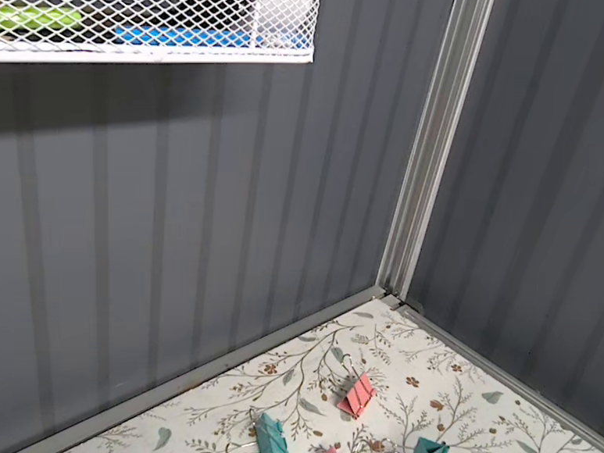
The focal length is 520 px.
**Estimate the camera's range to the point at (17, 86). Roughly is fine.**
The depth is 36cm.

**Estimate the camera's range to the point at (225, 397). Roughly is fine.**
The depth is 55cm.

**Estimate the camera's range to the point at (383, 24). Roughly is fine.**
The depth is 61cm.

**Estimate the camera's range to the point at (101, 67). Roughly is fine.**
The depth is 40cm.

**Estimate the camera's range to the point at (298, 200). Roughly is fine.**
The depth is 63cm.

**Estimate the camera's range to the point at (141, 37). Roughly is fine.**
The depth is 27cm.

